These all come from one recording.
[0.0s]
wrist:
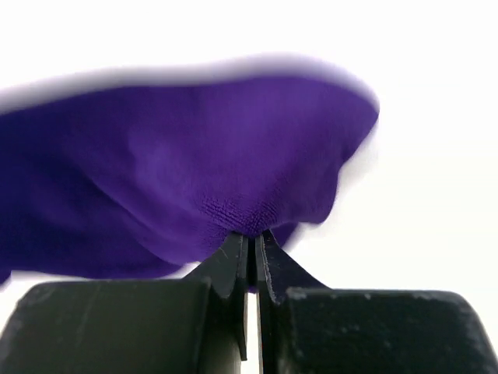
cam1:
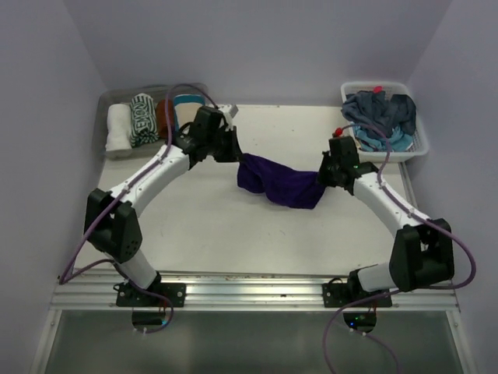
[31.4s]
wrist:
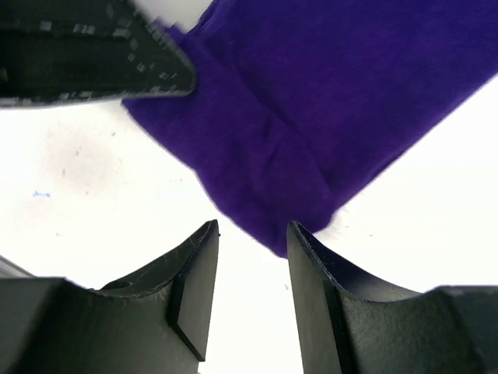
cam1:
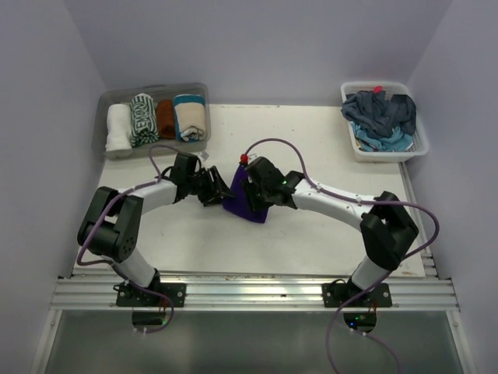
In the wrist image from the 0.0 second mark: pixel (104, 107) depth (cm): 20.6
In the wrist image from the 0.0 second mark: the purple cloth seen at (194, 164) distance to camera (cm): 18.9
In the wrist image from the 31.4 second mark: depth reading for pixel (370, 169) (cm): 19.5
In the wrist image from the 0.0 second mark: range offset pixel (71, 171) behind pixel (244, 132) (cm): 2.8
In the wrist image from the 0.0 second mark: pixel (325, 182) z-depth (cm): 19.6
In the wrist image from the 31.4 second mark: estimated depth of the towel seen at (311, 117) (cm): 19.2
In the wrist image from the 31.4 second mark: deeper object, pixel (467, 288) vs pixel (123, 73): pixel (123, 73)
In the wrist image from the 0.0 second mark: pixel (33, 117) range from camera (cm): 20.2
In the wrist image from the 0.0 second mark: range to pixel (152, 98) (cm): 20.4
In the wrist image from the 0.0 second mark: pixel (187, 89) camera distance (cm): 20.2
